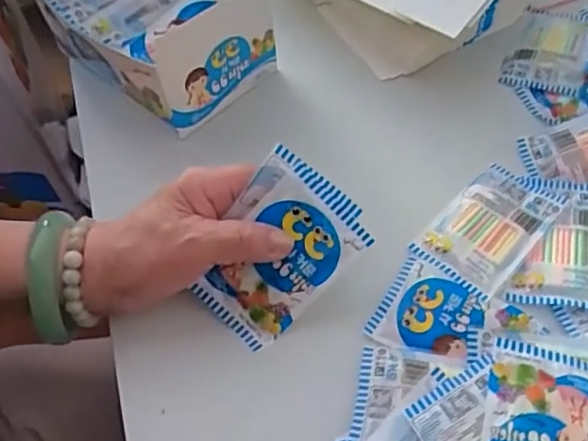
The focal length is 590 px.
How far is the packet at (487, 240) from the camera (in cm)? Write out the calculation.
Endpoints: (548, 192), (472, 289)
Physical size: about 8.6 cm
Apparent size = sqrt((548 - 472)^2 + (289 - 192)^2) = 123 px
Distance = focal length * physical size / apparent size = 590 * 8.6 / 123 = 41.3 cm
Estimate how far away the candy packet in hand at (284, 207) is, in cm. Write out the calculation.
Endpoints: (334, 184), (211, 310)
Physical size: about 10.6 cm
Apparent size = sqrt((334 - 211)^2 + (310 - 184)^2) = 176 px
Distance = focal length * physical size / apparent size = 590 * 10.6 / 176 = 35.5 cm
